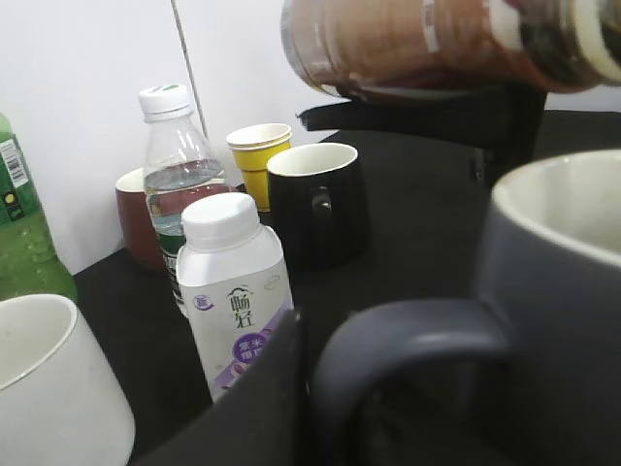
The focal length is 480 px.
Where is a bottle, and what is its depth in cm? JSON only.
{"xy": [231, 271], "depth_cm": 23.7}
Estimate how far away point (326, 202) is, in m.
0.369
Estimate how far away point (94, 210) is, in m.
0.468
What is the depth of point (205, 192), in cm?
32.7
